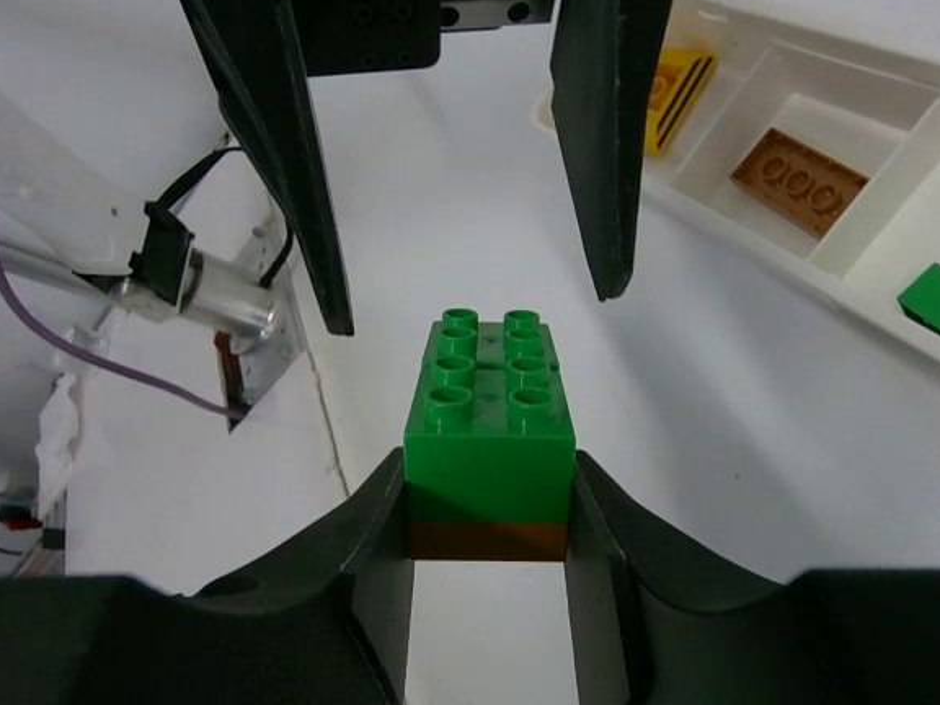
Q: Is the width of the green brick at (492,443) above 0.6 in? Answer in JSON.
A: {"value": true}
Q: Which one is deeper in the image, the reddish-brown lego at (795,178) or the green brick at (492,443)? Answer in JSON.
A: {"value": "reddish-brown lego"}
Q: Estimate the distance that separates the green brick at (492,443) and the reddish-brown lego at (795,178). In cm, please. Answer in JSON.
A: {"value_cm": 26.7}
